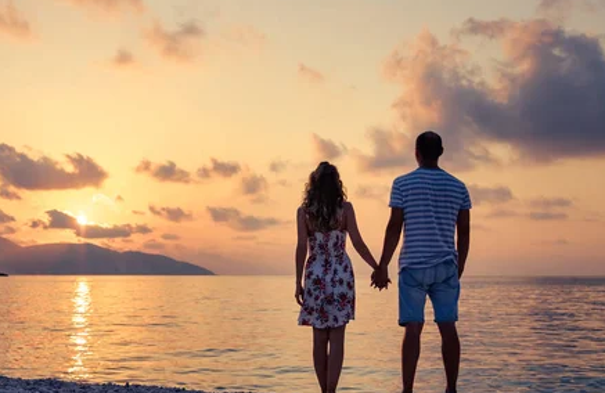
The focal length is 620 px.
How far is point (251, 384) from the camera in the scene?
14.5 meters

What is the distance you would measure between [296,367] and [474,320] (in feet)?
70.6

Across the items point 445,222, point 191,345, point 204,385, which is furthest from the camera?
point 191,345

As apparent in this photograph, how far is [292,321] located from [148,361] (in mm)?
16554

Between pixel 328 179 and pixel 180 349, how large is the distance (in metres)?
14.8

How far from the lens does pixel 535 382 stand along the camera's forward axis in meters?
15.4

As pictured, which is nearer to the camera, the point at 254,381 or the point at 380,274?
the point at 380,274

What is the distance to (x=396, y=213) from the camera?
25.7 feet

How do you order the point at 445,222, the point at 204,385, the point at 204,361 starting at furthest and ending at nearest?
the point at 204,361, the point at 204,385, the point at 445,222

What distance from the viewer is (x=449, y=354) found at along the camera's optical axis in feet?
26.2

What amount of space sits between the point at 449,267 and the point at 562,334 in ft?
74.0

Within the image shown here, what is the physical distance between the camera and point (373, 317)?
130ft

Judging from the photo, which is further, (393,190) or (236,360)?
(236,360)

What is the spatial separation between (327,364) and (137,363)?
10995 millimetres

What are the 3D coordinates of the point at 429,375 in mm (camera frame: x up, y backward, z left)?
(-4604, -16065, -3257)

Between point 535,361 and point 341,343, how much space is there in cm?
1282

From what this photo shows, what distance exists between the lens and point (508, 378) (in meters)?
15.9

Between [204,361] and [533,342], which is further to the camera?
[533,342]

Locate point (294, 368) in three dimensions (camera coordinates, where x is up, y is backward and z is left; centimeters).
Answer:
(-468, -1676, 22)

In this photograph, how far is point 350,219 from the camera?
811 centimetres

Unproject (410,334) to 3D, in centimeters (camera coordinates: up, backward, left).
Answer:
(-171, -779, -134)

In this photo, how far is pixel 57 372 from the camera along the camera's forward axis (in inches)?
611

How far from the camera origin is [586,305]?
175 feet
